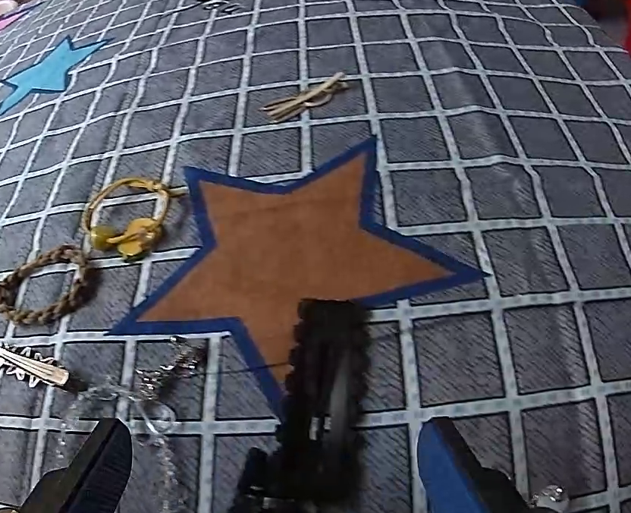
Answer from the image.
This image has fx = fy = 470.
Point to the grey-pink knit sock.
not in this picture
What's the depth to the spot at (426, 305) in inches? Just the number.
7.3
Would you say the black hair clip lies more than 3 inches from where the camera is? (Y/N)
Y
